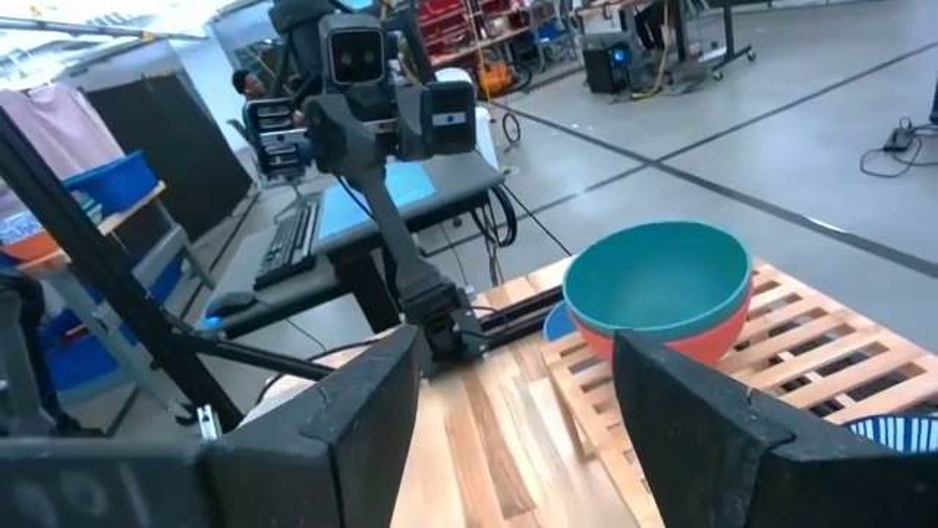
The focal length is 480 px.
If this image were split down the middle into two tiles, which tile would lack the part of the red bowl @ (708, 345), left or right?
Left

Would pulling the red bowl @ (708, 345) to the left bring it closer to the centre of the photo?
Yes

